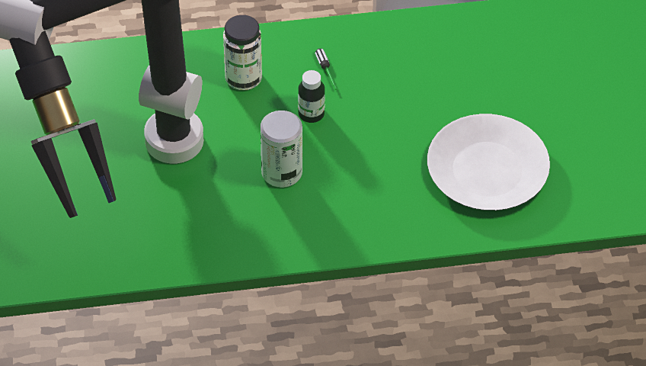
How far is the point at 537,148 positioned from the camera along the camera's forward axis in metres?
3.411

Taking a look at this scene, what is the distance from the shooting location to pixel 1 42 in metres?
4.637

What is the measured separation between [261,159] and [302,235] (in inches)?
5.60

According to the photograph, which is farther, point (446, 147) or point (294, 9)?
point (294, 9)

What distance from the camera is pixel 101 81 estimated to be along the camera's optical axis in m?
3.517

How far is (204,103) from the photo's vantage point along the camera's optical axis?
3.490 meters

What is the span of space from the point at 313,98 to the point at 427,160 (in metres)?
0.212

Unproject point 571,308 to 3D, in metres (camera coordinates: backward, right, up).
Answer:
(-4.212, 0.499, -0.251)

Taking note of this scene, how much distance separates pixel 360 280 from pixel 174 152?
37.55 inches

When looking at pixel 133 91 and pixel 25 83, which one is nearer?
pixel 25 83

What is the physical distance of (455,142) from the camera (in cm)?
342.9

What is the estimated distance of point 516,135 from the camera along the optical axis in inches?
135.19

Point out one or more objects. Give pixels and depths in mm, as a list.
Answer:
- jar (242, 52): 3426 mm
- can (281, 149): 3300 mm

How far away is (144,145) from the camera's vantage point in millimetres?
3434

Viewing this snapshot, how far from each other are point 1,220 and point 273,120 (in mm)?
462

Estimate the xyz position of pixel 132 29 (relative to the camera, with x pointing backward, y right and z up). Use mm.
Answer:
(-4663, -422, 341)

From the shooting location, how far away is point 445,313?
4202mm

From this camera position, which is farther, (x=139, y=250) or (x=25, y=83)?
(x=139, y=250)
